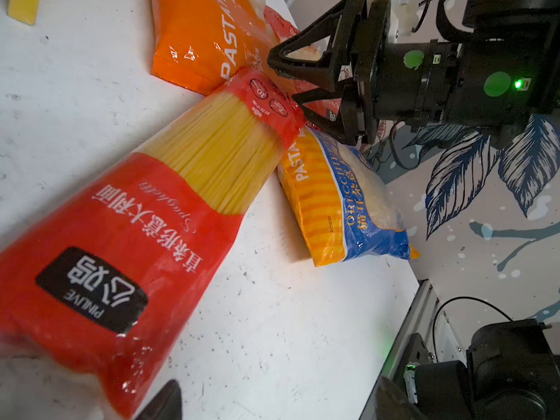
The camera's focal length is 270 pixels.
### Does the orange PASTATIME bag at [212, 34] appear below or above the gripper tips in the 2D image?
above

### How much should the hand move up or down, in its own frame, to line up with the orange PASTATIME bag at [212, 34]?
up by 5.1 in

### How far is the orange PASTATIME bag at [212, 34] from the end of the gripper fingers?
11.2 in

